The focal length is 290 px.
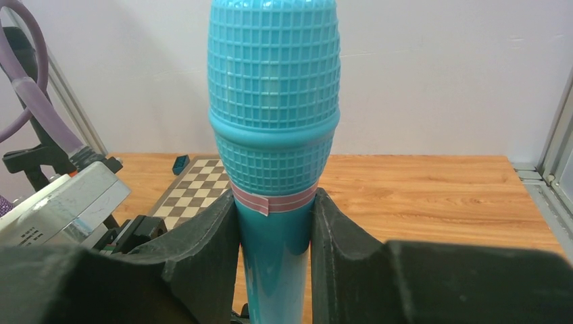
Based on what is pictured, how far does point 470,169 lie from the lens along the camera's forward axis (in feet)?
1.922

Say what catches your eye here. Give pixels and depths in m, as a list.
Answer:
- grille (273, 101): 0.077 m

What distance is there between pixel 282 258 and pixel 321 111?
0.057 meters

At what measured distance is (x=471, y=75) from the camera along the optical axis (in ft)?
1.783

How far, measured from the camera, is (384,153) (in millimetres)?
683

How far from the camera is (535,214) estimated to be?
467mm

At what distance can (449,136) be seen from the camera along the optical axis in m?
0.617

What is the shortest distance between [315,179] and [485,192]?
0.559 m

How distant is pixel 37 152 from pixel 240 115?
0.543m

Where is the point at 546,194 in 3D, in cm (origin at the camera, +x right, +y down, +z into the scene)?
(48.5, 6.2, 53.0)

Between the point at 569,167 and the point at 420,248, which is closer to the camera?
the point at 420,248

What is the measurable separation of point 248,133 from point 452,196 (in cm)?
55.8

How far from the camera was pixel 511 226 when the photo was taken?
45.5 cm

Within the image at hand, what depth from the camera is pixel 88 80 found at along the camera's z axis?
2.656 ft

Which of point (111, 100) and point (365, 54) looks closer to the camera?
point (365, 54)

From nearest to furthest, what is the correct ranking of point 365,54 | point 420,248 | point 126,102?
1. point 420,248
2. point 365,54
3. point 126,102

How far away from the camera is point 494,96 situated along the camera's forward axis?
1.807ft

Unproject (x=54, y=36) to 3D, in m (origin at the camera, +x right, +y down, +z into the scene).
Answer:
(-0.605, -0.327, 0.757)
